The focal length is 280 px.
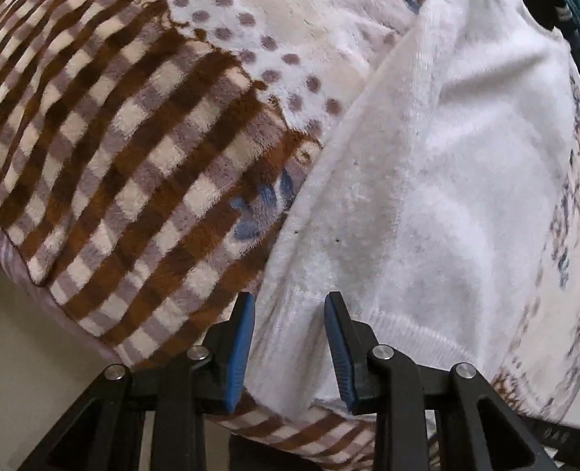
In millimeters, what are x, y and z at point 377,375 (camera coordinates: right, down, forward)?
(27, 43, 74)

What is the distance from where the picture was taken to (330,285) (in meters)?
0.14

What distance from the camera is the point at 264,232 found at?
0.16m

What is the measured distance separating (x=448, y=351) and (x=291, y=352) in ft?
0.39

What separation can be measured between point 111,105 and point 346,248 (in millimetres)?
162

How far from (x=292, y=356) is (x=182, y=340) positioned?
7.3 cm

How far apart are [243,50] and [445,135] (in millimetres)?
144

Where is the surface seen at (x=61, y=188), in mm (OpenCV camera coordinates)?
(-147, -28, 133)

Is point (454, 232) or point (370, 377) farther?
point (454, 232)

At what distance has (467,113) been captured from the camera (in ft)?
0.53

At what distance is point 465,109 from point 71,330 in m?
0.34

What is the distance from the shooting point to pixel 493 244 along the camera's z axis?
0.18 metres

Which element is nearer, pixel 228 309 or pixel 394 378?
pixel 394 378

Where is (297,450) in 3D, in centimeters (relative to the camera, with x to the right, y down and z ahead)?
(0.7, 19.9, 20.1)

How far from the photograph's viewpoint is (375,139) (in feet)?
0.46

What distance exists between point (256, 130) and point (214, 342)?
0.12 meters

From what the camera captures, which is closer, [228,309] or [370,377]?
[370,377]

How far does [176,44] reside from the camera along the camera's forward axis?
132 mm

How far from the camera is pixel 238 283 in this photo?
0.16 metres

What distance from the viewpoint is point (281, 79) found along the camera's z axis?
0.15 m

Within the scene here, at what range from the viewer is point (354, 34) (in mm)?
165
